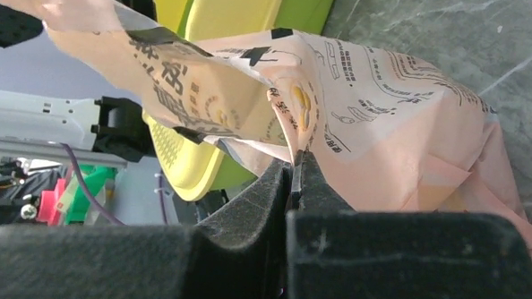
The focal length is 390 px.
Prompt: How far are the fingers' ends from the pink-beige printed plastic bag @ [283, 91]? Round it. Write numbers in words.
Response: one inch

